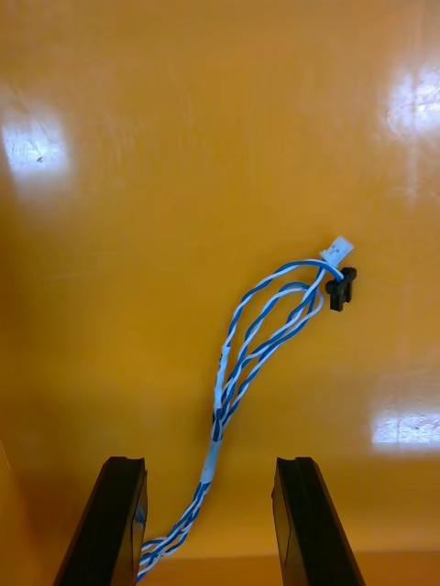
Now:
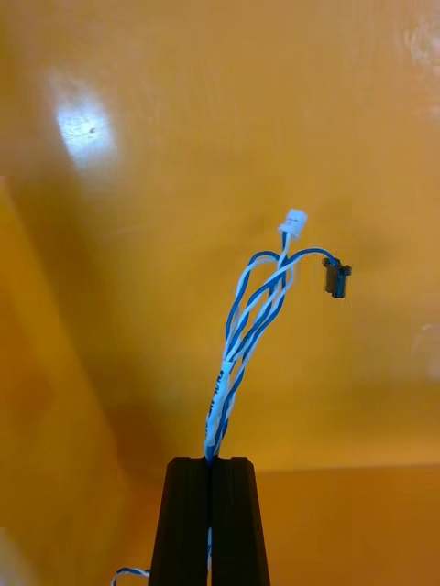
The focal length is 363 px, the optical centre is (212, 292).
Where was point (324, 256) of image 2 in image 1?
moved
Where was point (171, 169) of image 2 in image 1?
[128, 213]
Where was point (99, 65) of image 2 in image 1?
[58, 92]
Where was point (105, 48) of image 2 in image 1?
[67, 76]
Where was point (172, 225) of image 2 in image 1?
[122, 274]
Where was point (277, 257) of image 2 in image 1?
moved
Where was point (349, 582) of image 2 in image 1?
out of view
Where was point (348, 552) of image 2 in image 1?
out of view
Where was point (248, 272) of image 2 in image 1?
moved
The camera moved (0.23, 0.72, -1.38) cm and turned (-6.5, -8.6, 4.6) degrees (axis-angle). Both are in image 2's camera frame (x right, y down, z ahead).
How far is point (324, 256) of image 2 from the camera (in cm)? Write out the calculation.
In image 1: it moved, so can't triangulate
Depth by eye ≈ 13.5 cm
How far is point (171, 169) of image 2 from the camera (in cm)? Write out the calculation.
In image 1: (128, 213)
Lens distortion: small
With the camera's turn undone = (128, 213) rotated by (6.5, 8.6, -4.6) degrees = (175, 176)
Parallax in y = 176 - 169 = 7 px, too small to triangulate
Depth by eye ≈ 13.2 cm
